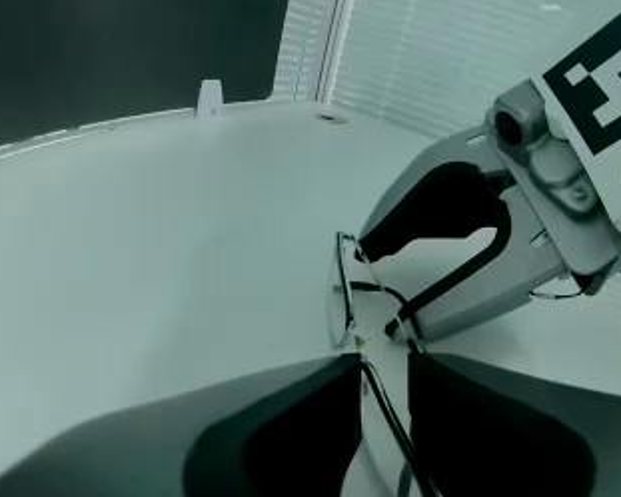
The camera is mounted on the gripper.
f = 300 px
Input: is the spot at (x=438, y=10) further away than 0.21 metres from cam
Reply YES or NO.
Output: YES
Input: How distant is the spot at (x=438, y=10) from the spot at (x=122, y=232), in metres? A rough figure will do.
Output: 0.69 metres
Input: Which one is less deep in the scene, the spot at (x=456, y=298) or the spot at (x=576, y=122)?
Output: the spot at (x=576, y=122)
